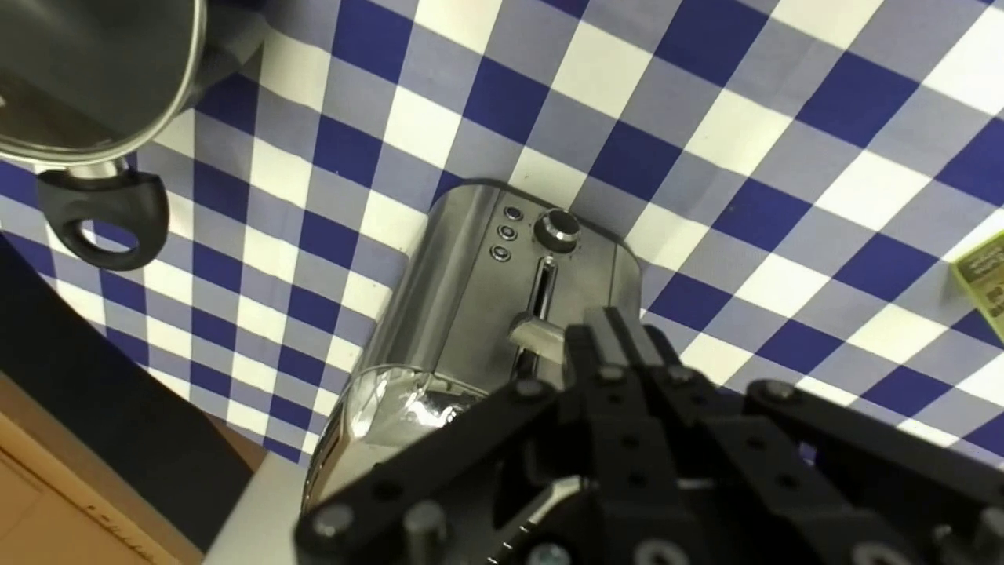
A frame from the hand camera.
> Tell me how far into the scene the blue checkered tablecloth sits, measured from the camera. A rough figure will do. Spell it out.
Three hundred forty-five millimetres
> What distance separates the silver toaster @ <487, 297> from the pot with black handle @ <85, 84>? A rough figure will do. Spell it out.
Two hundred sixty-four millimetres
